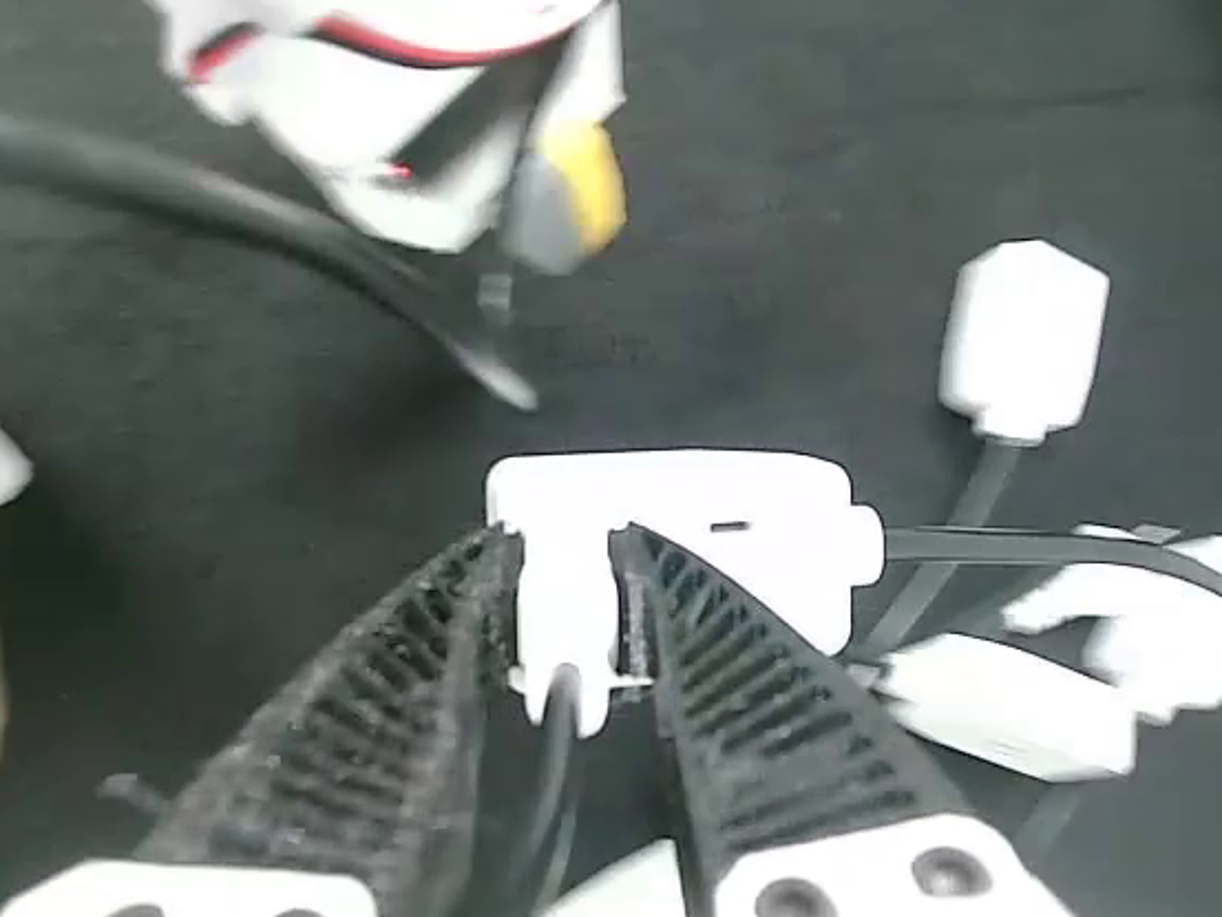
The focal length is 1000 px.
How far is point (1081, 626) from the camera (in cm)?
28.6
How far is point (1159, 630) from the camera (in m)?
0.275
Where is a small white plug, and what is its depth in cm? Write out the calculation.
Location: (991, 701)
Endpoints: (892, 664), (1134, 753)
Apparent size = √((1134 − 892)² + (753 − 664)²) = 258 px
Actual size ≈ 6.2 cm
Distance = focal length × actual size / apparent size = 1000 × 6.2 / 258 = 24.0 cm
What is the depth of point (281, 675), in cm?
21.8
